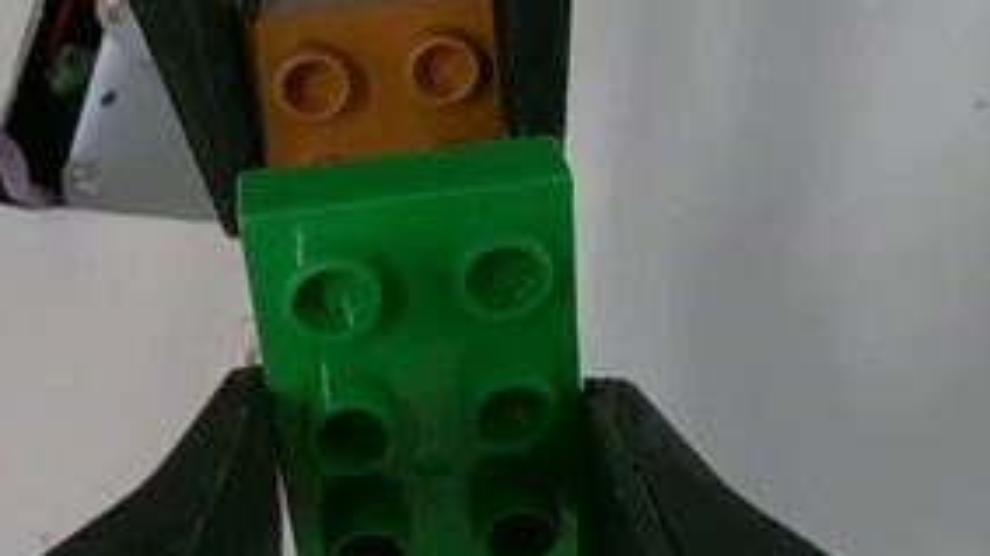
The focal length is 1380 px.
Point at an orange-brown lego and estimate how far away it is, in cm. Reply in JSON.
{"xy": [372, 71], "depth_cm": 17.2}
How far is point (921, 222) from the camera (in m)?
0.366
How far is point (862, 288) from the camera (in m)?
0.367
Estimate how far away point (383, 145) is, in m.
0.175
